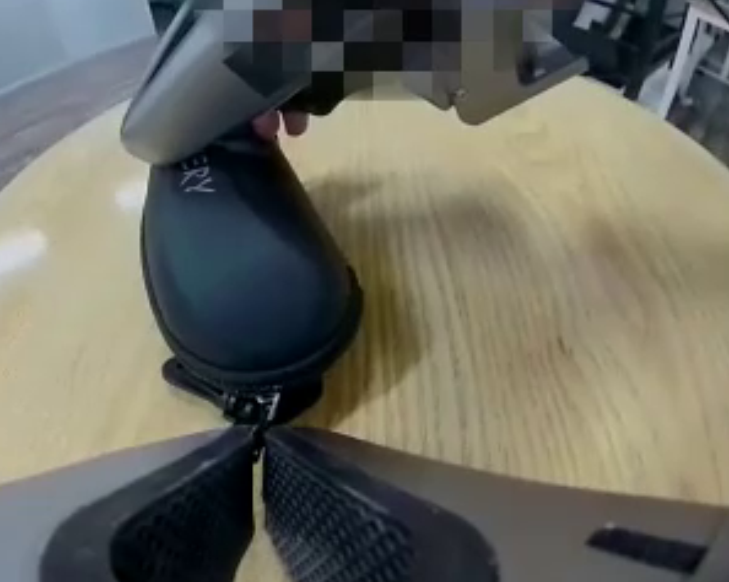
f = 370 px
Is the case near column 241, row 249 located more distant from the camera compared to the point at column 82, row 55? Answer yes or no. No.
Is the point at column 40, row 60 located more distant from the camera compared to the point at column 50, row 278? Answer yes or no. Yes.
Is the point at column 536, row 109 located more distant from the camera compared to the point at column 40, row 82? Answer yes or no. No.
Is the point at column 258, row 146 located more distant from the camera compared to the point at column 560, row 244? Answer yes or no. No.
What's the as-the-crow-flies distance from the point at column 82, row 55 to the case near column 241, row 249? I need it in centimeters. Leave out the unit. 478.9
